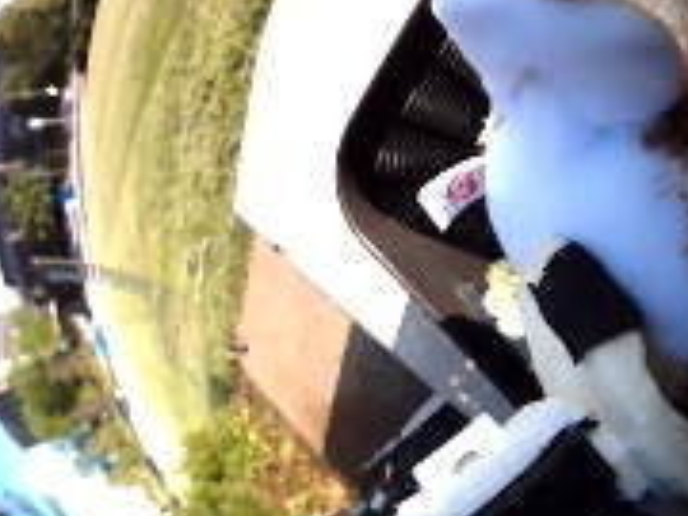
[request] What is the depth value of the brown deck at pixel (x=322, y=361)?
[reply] 133.0cm
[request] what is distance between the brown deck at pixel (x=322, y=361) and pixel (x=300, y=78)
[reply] 123.2cm
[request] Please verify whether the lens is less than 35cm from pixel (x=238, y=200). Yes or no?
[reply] no
